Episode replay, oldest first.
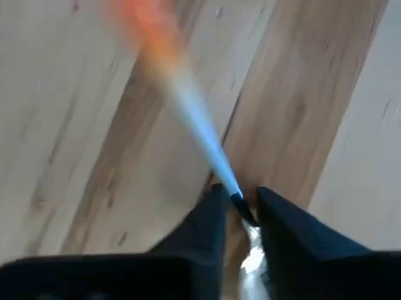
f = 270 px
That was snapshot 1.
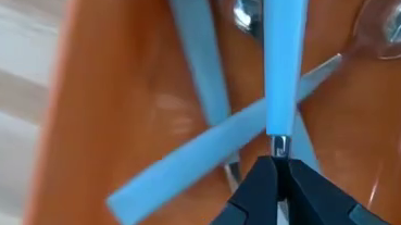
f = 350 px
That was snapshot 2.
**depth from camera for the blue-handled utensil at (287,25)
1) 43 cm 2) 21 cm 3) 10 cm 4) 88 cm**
3

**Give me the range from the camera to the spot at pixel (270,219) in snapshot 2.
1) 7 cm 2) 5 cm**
1

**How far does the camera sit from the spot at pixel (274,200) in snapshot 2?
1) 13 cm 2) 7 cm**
2

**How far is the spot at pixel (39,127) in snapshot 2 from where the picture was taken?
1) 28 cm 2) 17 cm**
2

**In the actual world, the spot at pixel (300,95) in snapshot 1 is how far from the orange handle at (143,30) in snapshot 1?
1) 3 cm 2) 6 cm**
2

